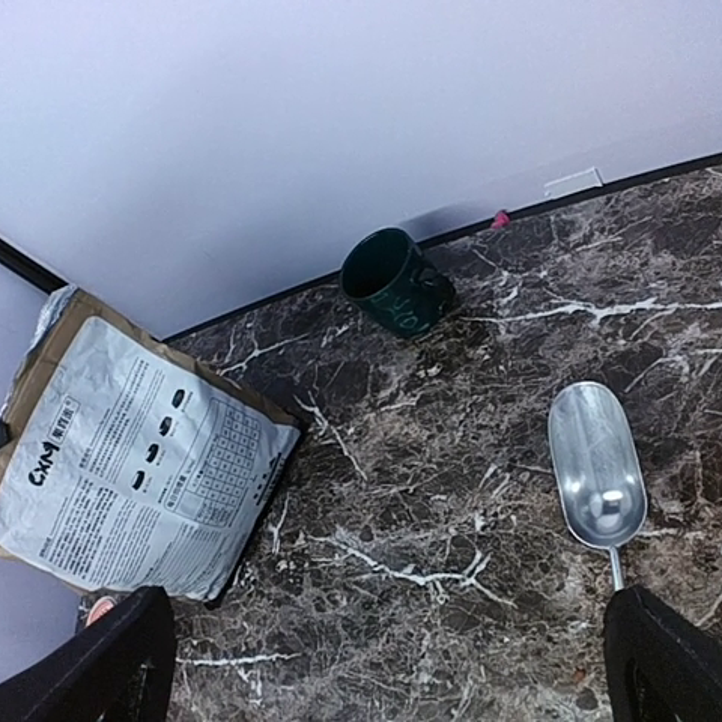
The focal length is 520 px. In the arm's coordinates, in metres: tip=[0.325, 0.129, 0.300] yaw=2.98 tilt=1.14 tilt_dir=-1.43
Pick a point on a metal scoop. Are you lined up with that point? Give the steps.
Metal scoop: at (594, 465)
Spot straight below the gripper: (626, 639)
Gap right in the image: about 0.006 m, ignoring height (the point only appears left of the landing spot because of the viewpoint)
Gap up in the image: about 0.115 m
Image right, in the arm's axes = (cos(yaw), sin(yaw)) = (cos(2.98), sin(2.98)) = (-0.987, 0.161)
Image up, in the arm's axes = (-sin(yaw), cos(yaw)) = (-0.161, -0.987)
Move = gap right * image right + gap up * image up = 0.006 * (-0.987, 0.161) + 0.115 * (-0.161, -0.987) = (-0.024, -0.113) m
Goal = tip + move = (0.325, 0.129) + (-0.024, -0.113) = (0.301, 0.016) m
Distance to move = sqrt((-0.024)^2 + (-0.113)^2) = 0.116 m
Lined up (within 0.02 m)? 0.116 >= 0.02, so no
